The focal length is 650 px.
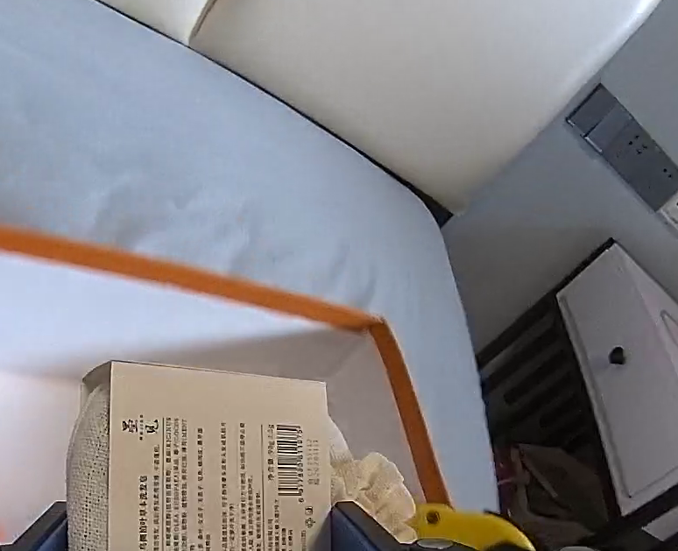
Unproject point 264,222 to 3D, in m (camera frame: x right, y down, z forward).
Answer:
(-0.072, -0.053, 0.640)

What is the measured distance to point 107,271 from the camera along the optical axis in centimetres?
31.0

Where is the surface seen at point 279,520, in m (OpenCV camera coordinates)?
(-0.012, 0.052, 0.131)

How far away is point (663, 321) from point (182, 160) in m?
0.763

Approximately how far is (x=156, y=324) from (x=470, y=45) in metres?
0.638

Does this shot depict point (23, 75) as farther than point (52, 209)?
Yes

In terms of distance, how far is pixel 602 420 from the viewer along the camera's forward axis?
2.937 feet

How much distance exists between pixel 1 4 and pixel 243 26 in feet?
1.007

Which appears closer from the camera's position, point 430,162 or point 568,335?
point 430,162

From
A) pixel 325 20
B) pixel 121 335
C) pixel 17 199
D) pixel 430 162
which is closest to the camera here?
pixel 121 335

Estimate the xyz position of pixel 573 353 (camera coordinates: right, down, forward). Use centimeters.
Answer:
(38.7, 11.6, 101.9)

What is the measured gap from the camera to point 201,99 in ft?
2.440

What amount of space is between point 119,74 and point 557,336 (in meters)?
0.892

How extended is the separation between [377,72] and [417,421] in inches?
23.28

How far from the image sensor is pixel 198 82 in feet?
2.531

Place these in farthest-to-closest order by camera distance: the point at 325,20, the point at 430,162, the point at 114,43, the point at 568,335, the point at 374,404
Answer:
the point at 568,335 > the point at 430,162 > the point at 325,20 > the point at 114,43 > the point at 374,404

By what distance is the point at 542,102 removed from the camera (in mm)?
866

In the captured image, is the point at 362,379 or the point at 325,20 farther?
the point at 325,20

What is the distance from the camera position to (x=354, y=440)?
40.7 cm

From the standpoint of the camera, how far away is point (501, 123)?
0.889 metres

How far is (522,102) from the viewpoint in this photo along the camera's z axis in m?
0.868

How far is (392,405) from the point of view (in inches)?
15.36

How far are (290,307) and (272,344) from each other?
3.4cm
